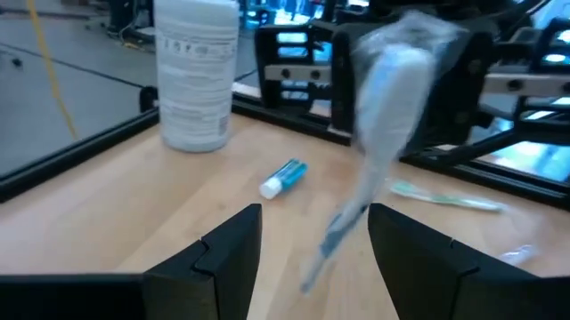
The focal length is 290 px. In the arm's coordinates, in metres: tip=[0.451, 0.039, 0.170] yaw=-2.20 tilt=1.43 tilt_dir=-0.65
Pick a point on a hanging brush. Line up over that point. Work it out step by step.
Hanging brush: pixel (374, 152)
Spot straight below the gripper: below the picture
Offset right in the picture ≈ 0.014 m
Offset up in the picture ≈ -0.002 m
Picture right, in the arm's axes = (cos(yaw), sin(yaw)) = (cos(-2.20), sin(-2.20)) = (-0.589, -0.808)
Picture up, in the arm's axes = (-sin(yaw), cos(yaw)) = (0.808, -0.589)
Move = offset right * picture right + offset up * picture up = 0.014 * (-0.589, -0.808) + (-0.002) * (0.808, -0.589) = (-0.010, -0.010) m
New position = tip + move = (0.451, 0.039) + (-0.010, -0.010) = (0.441, 0.029) m
Distance to move = sqrt((-0.010)^2 + (-0.010)^2) = 0.014 m
Lined up before moving (within 0.02 m)? 0.014 < 0.02, so yes
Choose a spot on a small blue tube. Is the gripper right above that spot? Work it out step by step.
Small blue tube: pixel (284, 176)
Spot straight below the gripper: below the picture
Offset right in the picture ≈ 0.008 m
Offset up in the picture ≈ 0.251 m
Picture right, in the arm's axes = (cos(yaw), sin(yaw)) = (cos(-2.20), sin(-2.20)) = (-0.589, -0.808)
Picture up, in the arm's axes = (-sin(yaw), cos(yaw)) = (0.808, -0.589)
Move = offset right * picture right + offset up * picture up = 0.008 * (-0.589, -0.808) + 0.251 * (0.808, -0.589) = (0.198, -0.154) m
New position = tip + move = (0.451, 0.039) + (0.198, -0.154) = (0.649, -0.115) m
Distance to move = sqrt(0.198^2 + (-0.154)^2) = 0.251 m
Lined up (within 0.02 m)? 0.251 >= 0.02, so no
